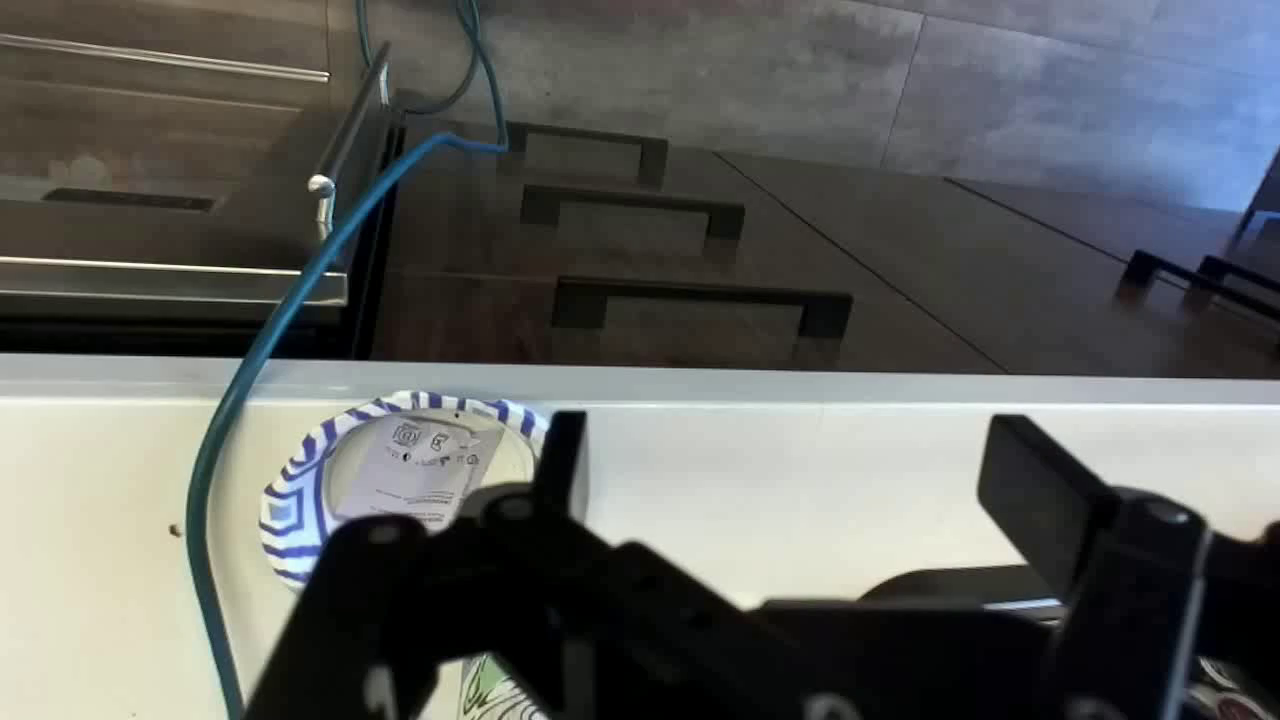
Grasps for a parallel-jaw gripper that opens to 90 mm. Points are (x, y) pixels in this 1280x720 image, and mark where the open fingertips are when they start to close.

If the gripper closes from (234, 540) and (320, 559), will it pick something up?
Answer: No

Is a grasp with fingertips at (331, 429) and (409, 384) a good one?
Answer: No

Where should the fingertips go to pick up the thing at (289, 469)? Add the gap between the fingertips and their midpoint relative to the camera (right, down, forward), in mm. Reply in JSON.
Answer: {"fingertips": [[340, 379], [385, 442]], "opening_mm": 40, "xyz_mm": [-132, 23, 344]}

